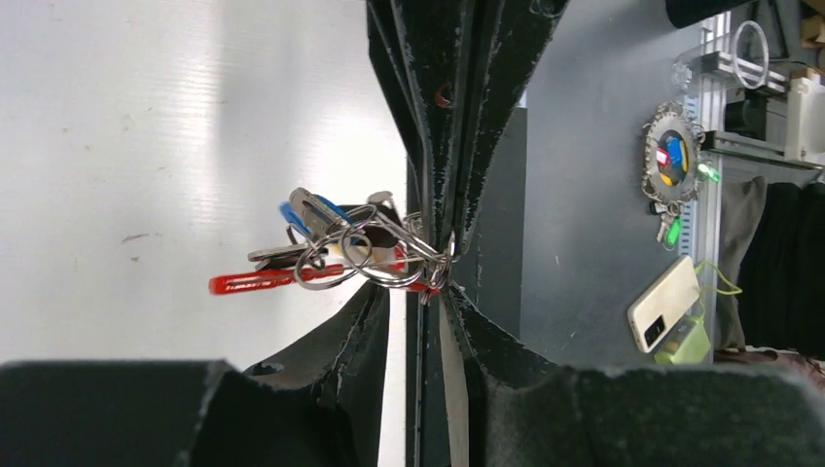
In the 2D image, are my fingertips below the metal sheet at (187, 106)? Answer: yes
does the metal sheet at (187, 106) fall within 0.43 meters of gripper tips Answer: yes
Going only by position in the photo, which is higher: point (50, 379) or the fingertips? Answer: the fingertips
